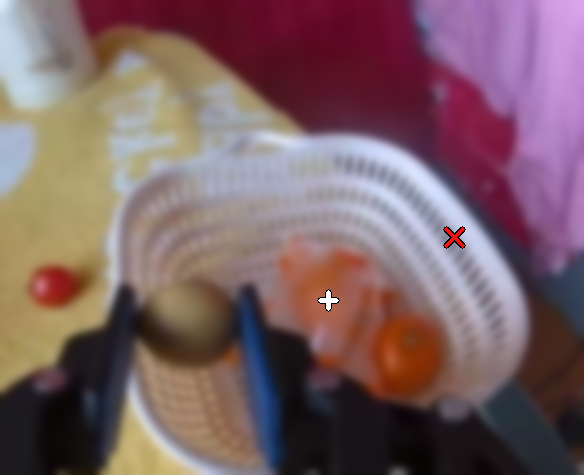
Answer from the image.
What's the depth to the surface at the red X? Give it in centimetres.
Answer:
20.8 centimeters.
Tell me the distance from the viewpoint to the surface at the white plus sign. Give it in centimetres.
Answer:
19.3 centimeters.
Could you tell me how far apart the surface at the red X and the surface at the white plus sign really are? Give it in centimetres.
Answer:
7.3 centimeters.
